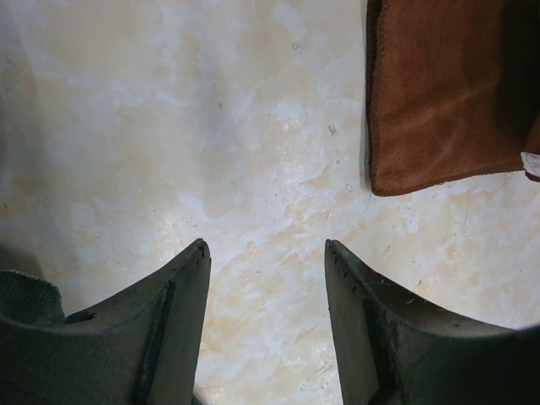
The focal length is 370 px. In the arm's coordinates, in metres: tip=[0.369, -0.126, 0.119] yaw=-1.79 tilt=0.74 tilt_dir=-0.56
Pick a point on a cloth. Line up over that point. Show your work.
Cloth: pixel (490, 89)
Going straight down, the gripper lands at: (221, 204)
Error right in the image ~ 0.221 m
Error up in the image ~ 0.084 m
Image right, in the arm's axes = (cos(yaw), sin(yaw)) = (cos(-1.79), sin(-1.79)) = (-0.217, -0.976)
Image up, in the arm's axes = (-sin(yaw), cos(yaw)) = (0.976, -0.217)
Move = error right * image right + error up * image up = 0.221 * (-0.217, -0.976) + 0.084 * (0.976, -0.217) = (0.034, -0.234) m
Goal = tip + move = (0.369, -0.126) + (0.034, -0.234) = (0.403, -0.360) m
Distance to move = sqrt(0.034**2 + (-0.234)**2) = 0.236 m
Lined up already (within 0.02 m)? 0.236 >= 0.02, so no
